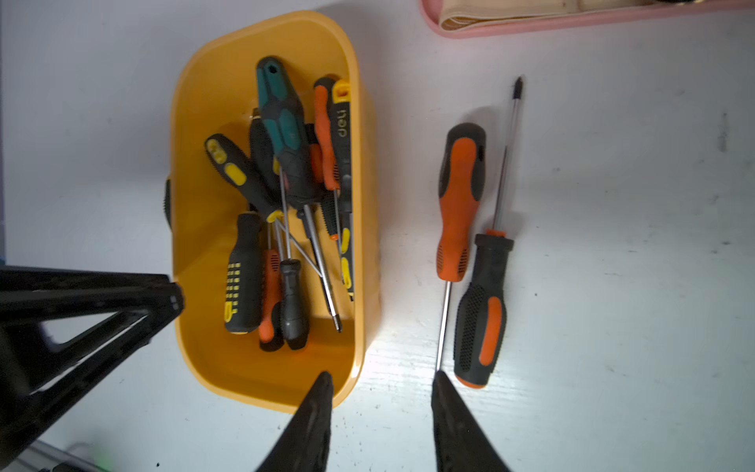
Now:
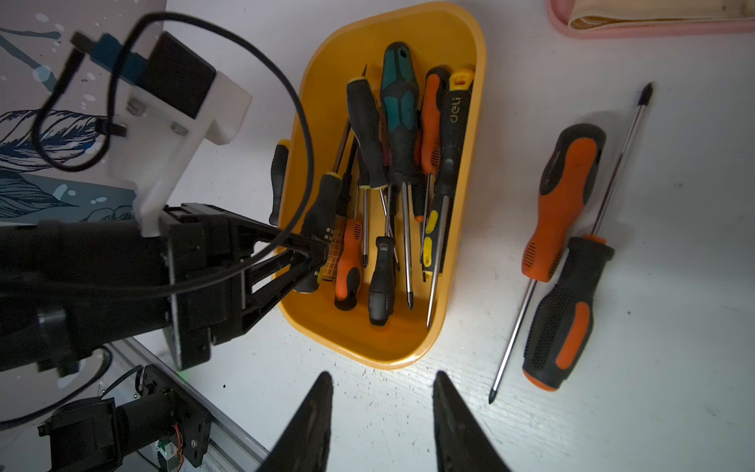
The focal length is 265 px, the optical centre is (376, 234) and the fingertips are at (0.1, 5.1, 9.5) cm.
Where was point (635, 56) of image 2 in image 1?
[502, 52]
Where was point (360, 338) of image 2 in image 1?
[290, 383]
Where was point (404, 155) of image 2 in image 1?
[297, 177]
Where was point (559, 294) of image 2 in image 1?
[473, 293]
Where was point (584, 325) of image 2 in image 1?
[498, 318]
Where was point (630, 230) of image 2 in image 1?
[525, 217]
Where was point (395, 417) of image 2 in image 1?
[348, 447]
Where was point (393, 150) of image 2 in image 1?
[286, 173]
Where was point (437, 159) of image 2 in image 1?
[338, 174]
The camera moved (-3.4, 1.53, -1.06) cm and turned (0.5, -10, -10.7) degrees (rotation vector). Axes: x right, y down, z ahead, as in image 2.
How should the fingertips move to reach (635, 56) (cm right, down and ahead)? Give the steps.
In image 1: (502, 52)
Lens distortion: small, but non-square pixels can throw off triangulation
Estimated depth ~ 18.0 cm
Right of the camera ~ 17.7 cm
Down from the camera ~ -11.3 cm
From the fingertips = (right, down, depth) - fingertips = (17.7, -11.3, 18.0) - (0.1, 5.1, 9.5) = (17.6, -16.4, 8.5) cm
If I closed now, would that point be between the fingertips? no
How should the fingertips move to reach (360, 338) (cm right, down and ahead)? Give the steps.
In image 1: (290, 383)
Lens distortion: small
Without the rotation = (290, 383) rotated by (-0.5, 10, 10.7) degrees = (314, 365)
Parallax in x = 314 - 360 = -46 px
Pixels from centre = 314 - 376 = -62 px
Depth = (focal length * move right - pixels from centre * move ahead) / parallax = (265 * (-3.4) - (-62) * (-1.06)) / (-46) = (-901 - 65.72) / (-46) = -966.72 / (-46) = 21.0 cm
Right of the camera ~ -1.3 cm
Down from the camera ~ 7.7 cm
From the fingertips = (right, down, depth) - fingertips = (-1.3, 7.7, 21.0) - (0.1, 5.1, 9.5) = (-1.4, 2.6, 11.5) cm
If I closed now, would that point be between the fingertips? no
